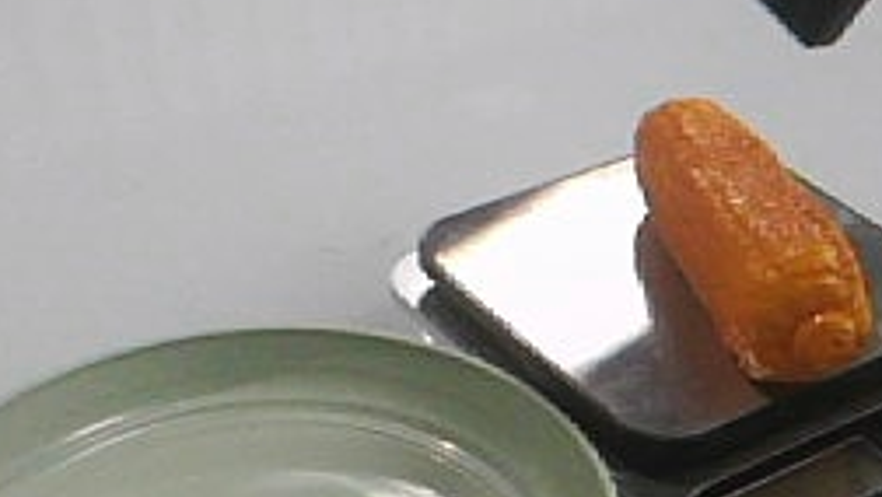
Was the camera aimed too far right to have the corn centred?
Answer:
No.
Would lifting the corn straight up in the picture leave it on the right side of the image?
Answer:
Yes.
